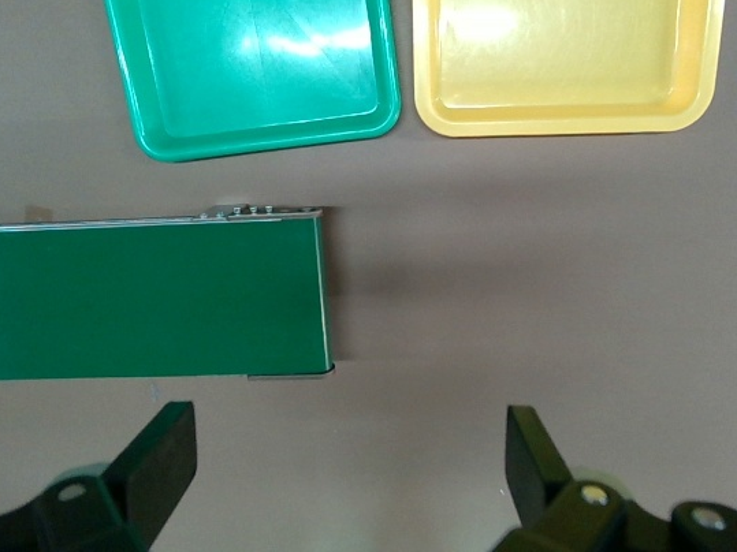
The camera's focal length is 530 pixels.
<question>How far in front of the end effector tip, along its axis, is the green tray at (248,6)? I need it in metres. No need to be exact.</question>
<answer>About 0.35m.</answer>
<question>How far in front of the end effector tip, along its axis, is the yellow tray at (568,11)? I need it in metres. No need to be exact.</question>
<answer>About 0.34m.</answer>
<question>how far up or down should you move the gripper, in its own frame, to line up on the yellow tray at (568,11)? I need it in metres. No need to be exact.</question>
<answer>It's 0.22m up in the gripper's frame.</answer>
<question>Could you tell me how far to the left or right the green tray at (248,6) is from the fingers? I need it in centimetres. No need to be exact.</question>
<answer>Estimate: 12cm left.</answer>
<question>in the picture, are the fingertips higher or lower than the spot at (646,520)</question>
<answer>In the picture, the fingertips appear higher than the spot at (646,520).</answer>
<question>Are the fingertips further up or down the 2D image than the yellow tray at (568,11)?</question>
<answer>In the 2D image, the fingertips appear further down.</answer>
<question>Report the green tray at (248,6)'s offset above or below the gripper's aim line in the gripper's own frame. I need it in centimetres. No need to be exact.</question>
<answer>The gripper should go 22cm up.</answer>
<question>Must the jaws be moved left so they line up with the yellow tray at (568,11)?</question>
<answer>no</answer>
